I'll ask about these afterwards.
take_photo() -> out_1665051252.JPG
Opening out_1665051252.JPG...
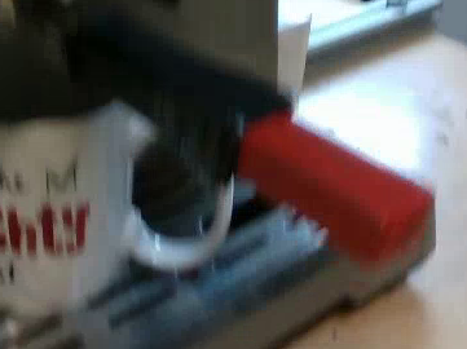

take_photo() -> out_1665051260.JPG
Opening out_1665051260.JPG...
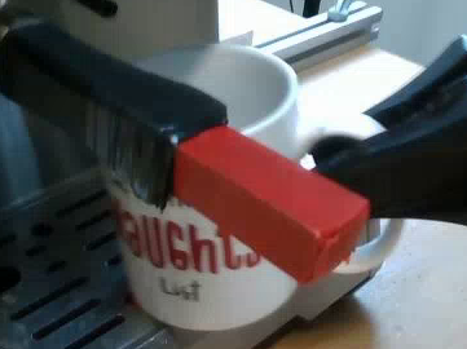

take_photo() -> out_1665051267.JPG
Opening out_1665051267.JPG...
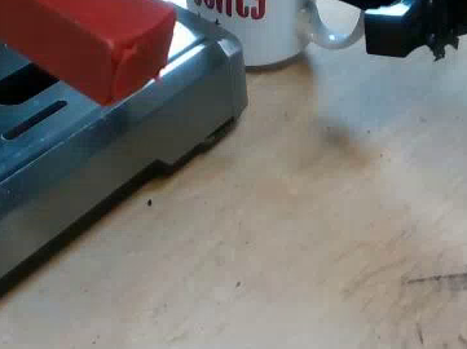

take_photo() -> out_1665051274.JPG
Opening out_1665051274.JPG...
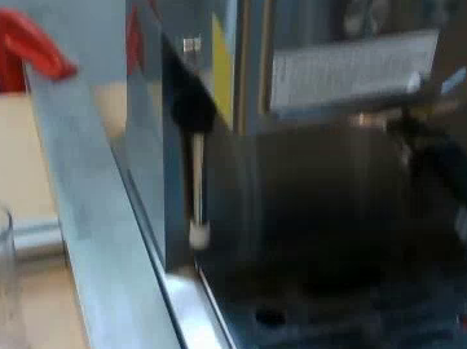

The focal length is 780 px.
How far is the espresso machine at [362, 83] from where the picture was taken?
Approximately 32.0 centimeters

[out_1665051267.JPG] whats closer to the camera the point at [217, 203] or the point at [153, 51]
The point at [153, 51]

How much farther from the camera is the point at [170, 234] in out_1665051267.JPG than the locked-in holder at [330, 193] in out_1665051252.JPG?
19.8 centimeters

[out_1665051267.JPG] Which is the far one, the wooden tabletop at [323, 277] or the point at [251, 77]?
The point at [251, 77]

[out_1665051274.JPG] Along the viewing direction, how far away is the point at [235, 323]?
Approximately 45.6 centimeters

